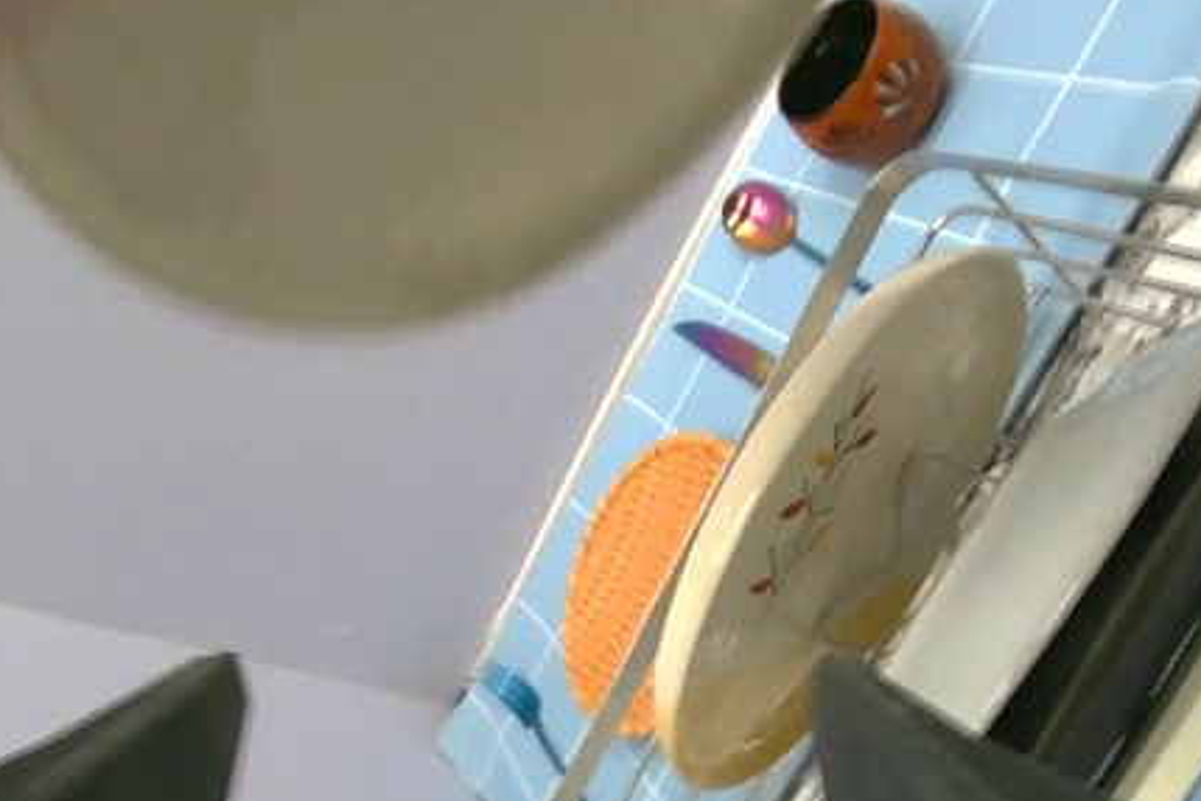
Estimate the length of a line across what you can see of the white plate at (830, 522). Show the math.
True size ≈ 18.8 cm
Edge pixels: (675, 763), (996, 254)
Size in pixels = √((996 - 675)² + (763 - 254)²) = 602 px
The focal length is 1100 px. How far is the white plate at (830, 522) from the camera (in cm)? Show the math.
Depth = focal length · true size / size in pixels = 1100 · 18.8 / 602 = 34.4 cm
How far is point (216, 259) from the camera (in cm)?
18.1
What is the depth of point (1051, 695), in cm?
22.1
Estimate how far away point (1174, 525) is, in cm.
21.8
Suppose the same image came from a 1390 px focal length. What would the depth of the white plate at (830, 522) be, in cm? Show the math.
Depth = focal length · true size / size in pixels = 1390 · 18.8 / 602 = 43.4 cm
